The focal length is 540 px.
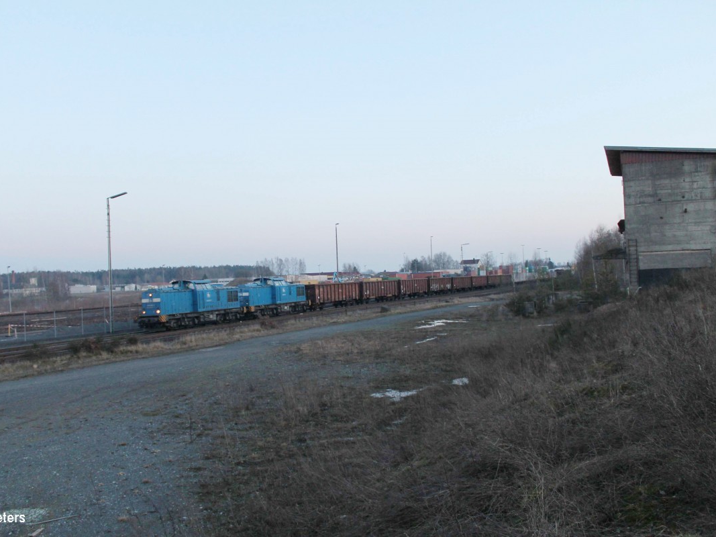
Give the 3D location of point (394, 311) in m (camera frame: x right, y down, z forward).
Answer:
(3.06, 3.58, 44.89)

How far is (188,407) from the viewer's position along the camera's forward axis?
11.7m

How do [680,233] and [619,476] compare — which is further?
[680,233]

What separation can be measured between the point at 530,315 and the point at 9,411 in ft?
89.4

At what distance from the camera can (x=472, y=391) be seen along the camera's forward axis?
31.9 ft

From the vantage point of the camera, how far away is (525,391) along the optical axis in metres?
7.33

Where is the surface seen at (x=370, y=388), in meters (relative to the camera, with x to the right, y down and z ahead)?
(0.29, 2.94, 13.07)

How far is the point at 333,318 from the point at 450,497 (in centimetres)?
3511

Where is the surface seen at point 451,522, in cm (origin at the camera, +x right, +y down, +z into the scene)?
(69, 188, 398)

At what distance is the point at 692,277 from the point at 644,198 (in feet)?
37.4

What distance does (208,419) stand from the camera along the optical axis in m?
10.6

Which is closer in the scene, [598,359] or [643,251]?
[598,359]

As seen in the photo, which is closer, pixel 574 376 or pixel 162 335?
pixel 574 376

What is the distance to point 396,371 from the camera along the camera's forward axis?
51.6 feet

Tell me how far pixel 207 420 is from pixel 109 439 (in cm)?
188

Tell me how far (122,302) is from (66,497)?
70953 millimetres

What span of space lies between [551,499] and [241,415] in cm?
804

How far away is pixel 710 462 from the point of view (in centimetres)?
379

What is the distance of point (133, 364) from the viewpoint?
20235mm

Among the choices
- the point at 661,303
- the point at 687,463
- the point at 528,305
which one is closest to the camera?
the point at 687,463

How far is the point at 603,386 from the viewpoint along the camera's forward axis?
691cm

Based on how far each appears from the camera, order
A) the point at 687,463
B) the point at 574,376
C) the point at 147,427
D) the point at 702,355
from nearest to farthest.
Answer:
the point at 687,463 → the point at 702,355 → the point at 574,376 → the point at 147,427

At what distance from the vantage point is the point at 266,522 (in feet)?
18.1
